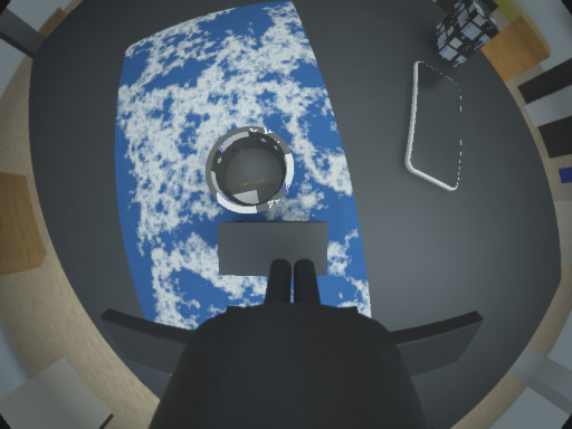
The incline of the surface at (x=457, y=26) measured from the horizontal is 90°.
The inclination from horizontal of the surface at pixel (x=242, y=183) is 0°.
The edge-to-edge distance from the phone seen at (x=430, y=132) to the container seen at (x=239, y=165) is 4.4 in.
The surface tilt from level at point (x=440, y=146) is 0°.
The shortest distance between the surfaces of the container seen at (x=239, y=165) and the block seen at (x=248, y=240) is 0.2 in.
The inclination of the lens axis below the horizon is 89°.
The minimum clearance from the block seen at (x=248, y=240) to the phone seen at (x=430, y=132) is 4.0 in.
